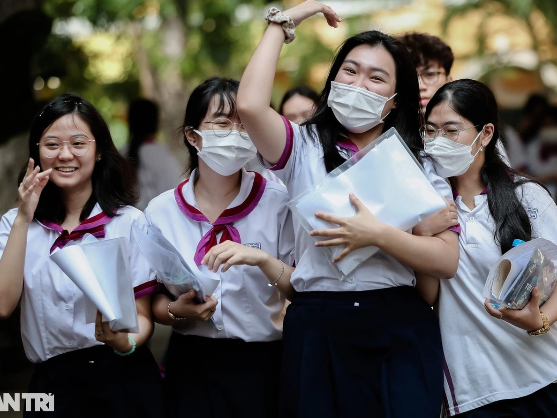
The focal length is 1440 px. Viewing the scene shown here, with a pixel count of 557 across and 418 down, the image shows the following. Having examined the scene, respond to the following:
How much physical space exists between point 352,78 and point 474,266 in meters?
0.79

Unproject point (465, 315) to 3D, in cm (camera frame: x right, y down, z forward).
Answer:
(67, 38, 514)

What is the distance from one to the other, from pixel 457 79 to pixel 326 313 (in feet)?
3.84

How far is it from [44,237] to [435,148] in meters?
1.44

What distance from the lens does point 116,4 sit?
22.2 m

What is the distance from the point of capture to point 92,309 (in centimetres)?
466

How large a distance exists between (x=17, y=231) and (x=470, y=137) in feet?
5.44

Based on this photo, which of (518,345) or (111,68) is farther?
(111,68)

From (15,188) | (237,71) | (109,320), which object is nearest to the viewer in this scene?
(109,320)

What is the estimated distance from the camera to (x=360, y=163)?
466 centimetres

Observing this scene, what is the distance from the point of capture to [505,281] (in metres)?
4.67

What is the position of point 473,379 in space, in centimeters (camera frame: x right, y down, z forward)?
(69, 60, 505)

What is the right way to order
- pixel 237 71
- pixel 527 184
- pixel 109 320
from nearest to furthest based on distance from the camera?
pixel 109 320, pixel 527 184, pixel 237 71

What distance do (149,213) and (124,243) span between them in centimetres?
89

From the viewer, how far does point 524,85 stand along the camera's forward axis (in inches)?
1469

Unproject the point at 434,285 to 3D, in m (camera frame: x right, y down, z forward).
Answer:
(0.56, 0.27, 5.16)

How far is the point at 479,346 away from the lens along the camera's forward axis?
509 cm

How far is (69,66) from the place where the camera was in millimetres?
22221

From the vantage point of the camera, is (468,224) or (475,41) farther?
(475,41)

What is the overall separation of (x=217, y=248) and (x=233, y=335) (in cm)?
50

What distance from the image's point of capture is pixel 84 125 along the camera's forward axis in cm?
535

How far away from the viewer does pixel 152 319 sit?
5.34 m
